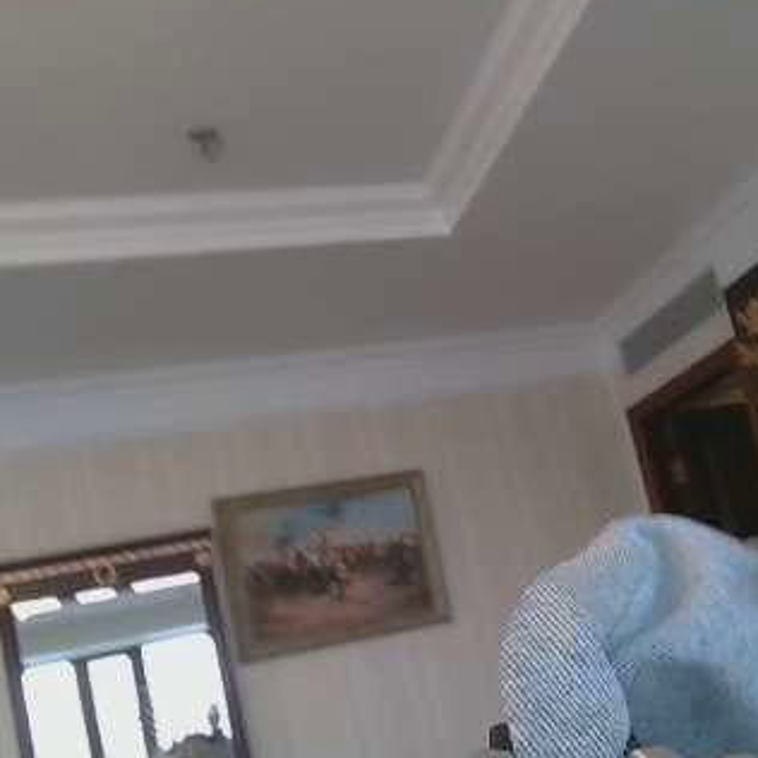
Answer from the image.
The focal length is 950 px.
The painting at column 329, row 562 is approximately 81.8 centimeters in width.
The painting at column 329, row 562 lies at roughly 352.5 centimeters from the camera.
